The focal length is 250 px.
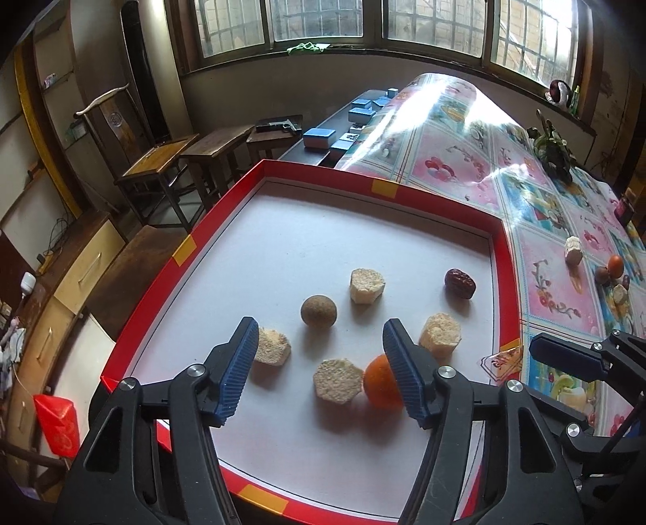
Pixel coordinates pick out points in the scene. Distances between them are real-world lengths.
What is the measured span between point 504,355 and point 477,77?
135.2 centimetres

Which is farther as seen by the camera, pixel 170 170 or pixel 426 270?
pixel 170 170

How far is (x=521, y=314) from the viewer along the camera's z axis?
16.6cm

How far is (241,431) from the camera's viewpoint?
12.3 cm

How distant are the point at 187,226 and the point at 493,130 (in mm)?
1415

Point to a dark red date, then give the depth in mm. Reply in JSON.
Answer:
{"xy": [460, 284], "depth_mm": 167}

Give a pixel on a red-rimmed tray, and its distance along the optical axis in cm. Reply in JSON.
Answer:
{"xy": [507, 259], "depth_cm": 17.2}

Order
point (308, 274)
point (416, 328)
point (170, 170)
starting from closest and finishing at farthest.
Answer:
point (416, 328), point (308, 274), point (170, 170)

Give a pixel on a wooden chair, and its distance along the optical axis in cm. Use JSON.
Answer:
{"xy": [158, 162], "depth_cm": 102.4}

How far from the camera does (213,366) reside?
8.0 cm

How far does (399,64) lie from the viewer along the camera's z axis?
0.901m

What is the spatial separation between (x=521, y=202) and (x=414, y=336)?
28.1cm

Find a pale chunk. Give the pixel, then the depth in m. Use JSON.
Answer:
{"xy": [337, 380], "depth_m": 0.126}

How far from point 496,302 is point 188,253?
0.263m

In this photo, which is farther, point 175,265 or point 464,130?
point 464,130

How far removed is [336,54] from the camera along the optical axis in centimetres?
96.2

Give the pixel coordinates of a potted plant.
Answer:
[553,150]

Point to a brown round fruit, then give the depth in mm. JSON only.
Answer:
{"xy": [318, 310], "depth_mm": 149}

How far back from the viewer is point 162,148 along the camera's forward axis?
115.9 cm

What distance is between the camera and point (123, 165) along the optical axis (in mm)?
1041

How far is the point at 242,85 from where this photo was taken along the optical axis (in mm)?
1226

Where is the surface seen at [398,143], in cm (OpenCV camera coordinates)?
(10.5, -16.2, 29.5)

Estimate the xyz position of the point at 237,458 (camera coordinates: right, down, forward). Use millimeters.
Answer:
(-51, 119, 112)
